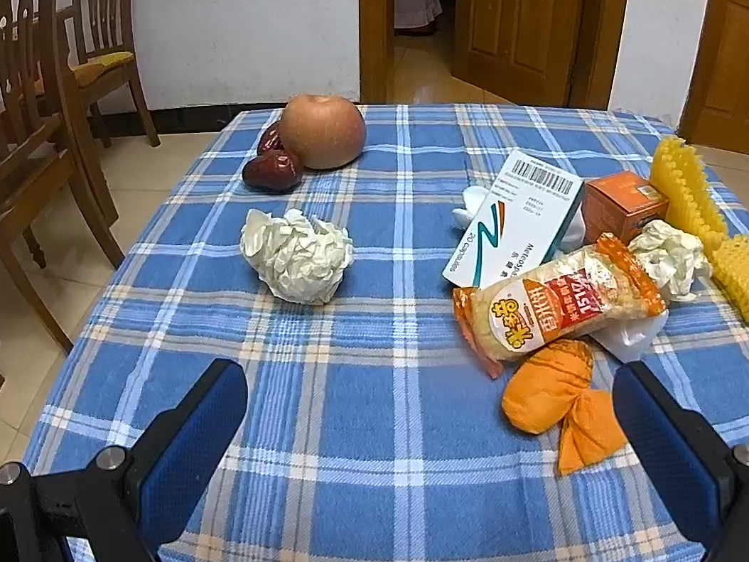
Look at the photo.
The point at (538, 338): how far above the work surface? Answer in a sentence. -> It's 2.4 cm up.
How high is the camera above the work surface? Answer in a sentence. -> It's 18.9 cm up.
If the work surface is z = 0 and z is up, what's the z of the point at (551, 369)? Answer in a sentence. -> It's 2.3 cm up.
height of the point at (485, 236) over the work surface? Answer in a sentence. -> Its height is 3.5 cm.
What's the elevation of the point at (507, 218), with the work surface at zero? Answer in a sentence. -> Its height is 4.5 cm.
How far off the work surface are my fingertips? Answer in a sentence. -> The tips are 8.1 cm up.
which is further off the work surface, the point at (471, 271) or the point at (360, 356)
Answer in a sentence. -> The point at (471, 271) is higher.
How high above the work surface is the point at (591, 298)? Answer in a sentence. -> Its height is 4.1 cm.
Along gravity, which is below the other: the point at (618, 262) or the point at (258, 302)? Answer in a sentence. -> The point at (258, 302) is lower.
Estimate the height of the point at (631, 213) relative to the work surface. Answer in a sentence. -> Its height is 4.9 cm.
